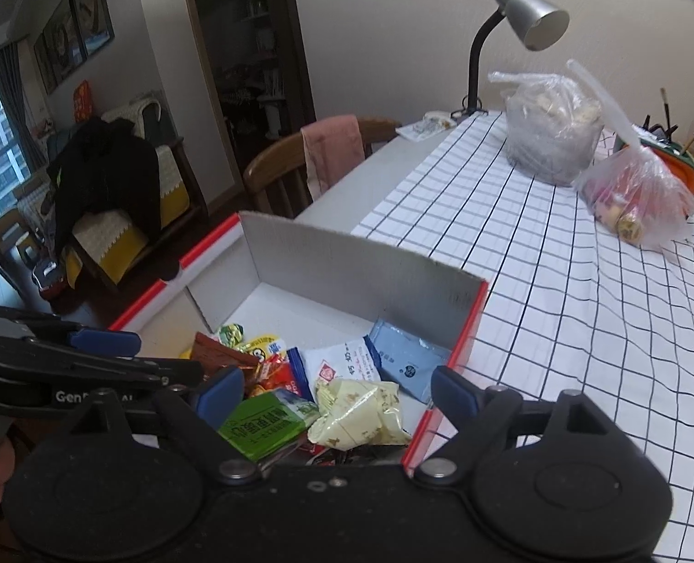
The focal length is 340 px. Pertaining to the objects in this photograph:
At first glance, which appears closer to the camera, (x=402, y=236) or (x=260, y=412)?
(x=260, y=412)

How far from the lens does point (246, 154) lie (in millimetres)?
2907

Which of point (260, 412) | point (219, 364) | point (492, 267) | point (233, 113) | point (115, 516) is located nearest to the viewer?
point (115, 516)

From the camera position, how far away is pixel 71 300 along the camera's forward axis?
5.224 feet

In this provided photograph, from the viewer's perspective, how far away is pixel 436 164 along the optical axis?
0.642 m

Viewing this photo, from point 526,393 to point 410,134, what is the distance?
0.680m

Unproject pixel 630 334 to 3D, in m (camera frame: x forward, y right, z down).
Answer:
(0.312, 0.354, 0.062)

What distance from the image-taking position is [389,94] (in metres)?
1.025

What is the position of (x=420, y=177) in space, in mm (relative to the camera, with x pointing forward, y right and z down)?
(610, 138, -195)

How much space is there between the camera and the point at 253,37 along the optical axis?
2648mm

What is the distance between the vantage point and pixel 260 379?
11.60 inches

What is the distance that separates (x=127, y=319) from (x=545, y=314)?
45.8 centimetres

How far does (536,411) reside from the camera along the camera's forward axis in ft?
0.258

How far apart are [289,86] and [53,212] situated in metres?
2.039

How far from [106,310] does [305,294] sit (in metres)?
1.629

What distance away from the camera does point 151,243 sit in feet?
5.526

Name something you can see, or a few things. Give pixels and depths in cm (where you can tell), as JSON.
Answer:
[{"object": "desk lamp", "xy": [524, 20]}, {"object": "pale yellow packet", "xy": [356, 413], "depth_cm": 22.6}, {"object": "checked cloth", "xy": [575, 299], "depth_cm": 36.2}, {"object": "white packet", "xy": [346, 361], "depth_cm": 29.4}, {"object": "green packet", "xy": [264, 426], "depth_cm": 20.5}]

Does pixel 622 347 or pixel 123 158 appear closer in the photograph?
pixel 622 347
